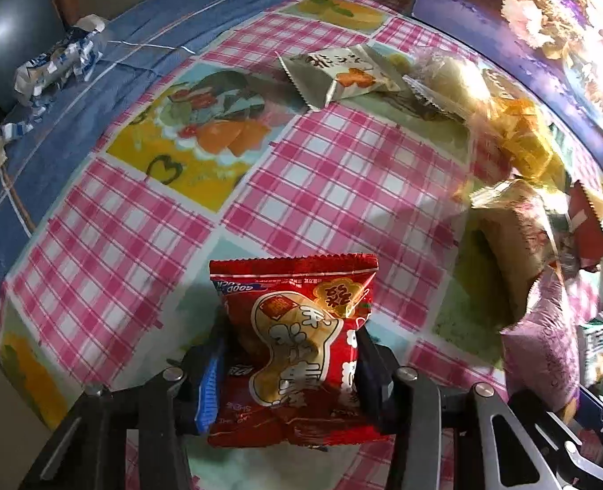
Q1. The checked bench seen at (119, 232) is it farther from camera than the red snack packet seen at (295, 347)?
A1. Yes.

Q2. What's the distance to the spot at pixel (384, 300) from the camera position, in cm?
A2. About 13.5 centimeters from the camera.

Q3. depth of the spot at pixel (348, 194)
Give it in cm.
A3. I'd say 15.4 centimeters.

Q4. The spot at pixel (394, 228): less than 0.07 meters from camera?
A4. No.

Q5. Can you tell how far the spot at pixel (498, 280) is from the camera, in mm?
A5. Around 143 millimeters.

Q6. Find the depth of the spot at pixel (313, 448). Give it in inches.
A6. Maybe 4.1 inches.

